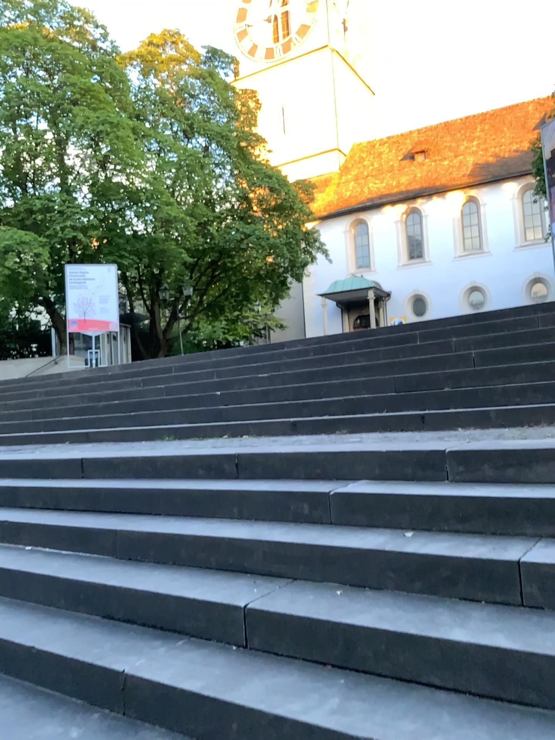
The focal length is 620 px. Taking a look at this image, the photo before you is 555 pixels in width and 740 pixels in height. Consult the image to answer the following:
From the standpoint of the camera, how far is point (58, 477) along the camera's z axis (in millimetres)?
4188

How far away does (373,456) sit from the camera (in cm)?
309

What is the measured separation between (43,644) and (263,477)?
134cm

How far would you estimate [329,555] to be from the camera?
7.81ft

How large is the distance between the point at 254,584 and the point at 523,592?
0.99 m

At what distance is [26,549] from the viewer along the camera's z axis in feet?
10.5

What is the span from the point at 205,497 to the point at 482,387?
2.39m

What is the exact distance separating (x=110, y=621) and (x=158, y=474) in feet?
4.43

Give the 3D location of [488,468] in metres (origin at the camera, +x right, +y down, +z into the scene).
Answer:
(0.94, 0.47, 2.73)

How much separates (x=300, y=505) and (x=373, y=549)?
605mm

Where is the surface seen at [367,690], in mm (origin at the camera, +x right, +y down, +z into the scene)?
(256, 927, 1743)

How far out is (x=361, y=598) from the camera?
84.0 inches

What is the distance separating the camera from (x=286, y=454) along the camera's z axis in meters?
3.36

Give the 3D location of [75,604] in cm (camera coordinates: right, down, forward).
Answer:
(-88, 106, 270)

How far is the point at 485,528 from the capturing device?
7.49 ft

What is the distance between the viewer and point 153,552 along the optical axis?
9.49 ft

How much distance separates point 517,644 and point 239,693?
786 millimetres

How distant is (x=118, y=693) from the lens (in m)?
2.07
